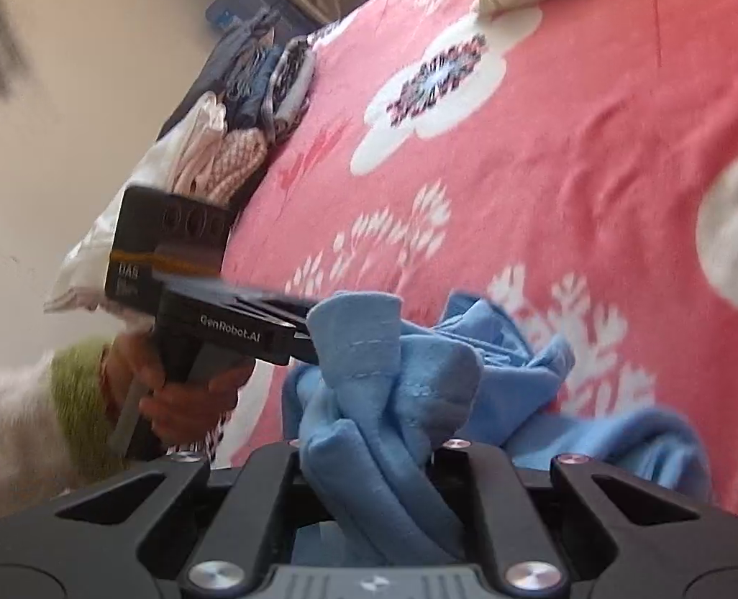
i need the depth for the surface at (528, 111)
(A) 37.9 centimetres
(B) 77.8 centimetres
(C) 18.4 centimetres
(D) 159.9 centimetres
(A)
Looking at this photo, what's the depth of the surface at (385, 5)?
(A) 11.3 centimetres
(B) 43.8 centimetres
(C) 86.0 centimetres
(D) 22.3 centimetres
(C)
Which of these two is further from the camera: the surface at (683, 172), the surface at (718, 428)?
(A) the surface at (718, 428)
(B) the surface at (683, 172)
(B)
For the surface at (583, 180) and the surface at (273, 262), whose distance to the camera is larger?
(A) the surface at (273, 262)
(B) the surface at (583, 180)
(A)
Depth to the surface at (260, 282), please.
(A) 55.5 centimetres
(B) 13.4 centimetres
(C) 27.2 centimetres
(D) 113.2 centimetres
(A)
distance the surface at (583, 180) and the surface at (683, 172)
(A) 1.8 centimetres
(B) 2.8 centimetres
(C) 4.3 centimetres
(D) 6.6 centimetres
(D)
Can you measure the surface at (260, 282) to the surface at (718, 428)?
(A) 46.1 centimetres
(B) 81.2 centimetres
(A)
